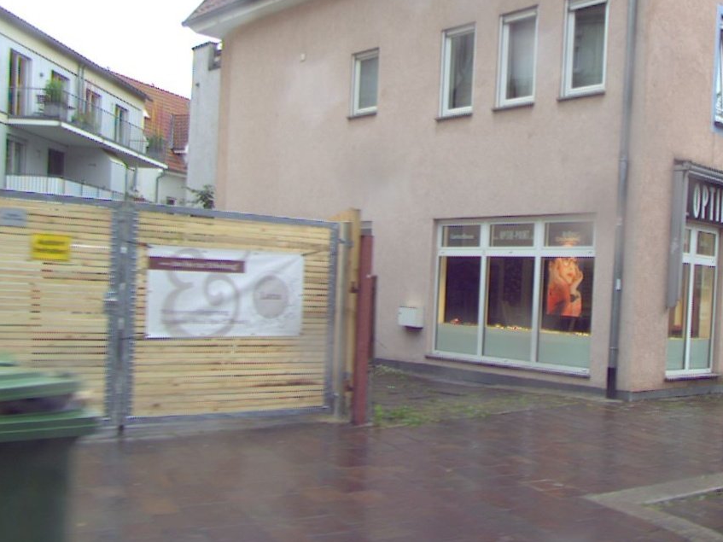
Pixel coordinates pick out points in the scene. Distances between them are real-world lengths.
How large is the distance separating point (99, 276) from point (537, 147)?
6.54 meters

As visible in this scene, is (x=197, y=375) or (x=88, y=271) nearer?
(x=88, y=271)

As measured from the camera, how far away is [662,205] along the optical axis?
10696 mm

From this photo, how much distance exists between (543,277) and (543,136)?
1.99 meters

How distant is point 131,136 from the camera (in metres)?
39.6

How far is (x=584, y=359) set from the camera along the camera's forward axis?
10.7 metres

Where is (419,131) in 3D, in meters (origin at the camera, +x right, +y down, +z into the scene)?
(0.91, -2.09, 13.13)

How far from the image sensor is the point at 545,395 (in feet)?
33.4

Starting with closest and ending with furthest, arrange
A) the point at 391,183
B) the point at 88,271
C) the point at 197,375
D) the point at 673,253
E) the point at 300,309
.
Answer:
the point at 88,271, the point at 197,375, the point at 300,309, the point at 673,253, the point at 391,183

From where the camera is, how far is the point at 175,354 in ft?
24.1

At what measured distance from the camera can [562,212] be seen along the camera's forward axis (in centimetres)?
1114

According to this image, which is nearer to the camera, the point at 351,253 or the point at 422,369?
the point at 351,253

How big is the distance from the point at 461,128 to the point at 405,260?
2.17 metres

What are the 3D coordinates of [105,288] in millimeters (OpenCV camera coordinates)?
(-2094, 145, 6997)

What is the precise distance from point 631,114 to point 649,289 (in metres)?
2.13

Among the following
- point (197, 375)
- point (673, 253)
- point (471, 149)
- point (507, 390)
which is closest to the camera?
point (197, 375)

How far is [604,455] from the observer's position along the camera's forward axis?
404 inches

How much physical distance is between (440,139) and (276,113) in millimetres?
4433

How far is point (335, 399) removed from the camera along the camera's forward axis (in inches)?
326

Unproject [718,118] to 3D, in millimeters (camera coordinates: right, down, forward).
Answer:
(4996, -2058, 11639)

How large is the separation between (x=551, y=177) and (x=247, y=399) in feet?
18.0

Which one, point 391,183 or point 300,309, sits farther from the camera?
point 391,183

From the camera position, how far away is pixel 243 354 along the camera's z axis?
7689mm
